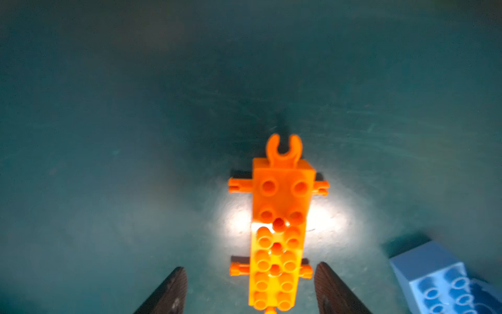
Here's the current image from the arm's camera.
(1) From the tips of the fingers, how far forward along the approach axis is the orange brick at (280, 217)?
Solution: 1.6 centimetres or so.
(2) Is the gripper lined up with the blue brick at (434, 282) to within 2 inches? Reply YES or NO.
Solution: NO.
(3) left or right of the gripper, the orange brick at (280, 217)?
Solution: Right for the orange brick at (280, 217).
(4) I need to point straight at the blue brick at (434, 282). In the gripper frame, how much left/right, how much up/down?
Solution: Shift 12.4 centimetres to the right and 2.3 centimetres down.
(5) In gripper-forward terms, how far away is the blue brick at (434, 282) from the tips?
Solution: Roughly 0.9 centimetres ahead of the tips.
